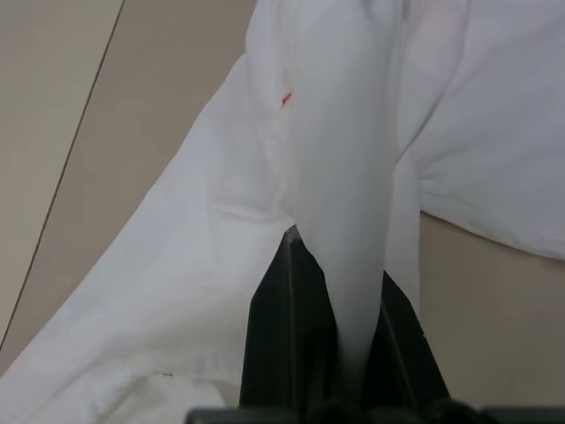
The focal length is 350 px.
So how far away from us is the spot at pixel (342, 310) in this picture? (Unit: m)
0.06
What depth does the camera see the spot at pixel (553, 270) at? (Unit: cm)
14
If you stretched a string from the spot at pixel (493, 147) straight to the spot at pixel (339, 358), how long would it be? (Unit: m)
0.13
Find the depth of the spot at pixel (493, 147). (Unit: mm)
146
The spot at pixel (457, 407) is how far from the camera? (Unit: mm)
51
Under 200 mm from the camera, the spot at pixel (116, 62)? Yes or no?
No
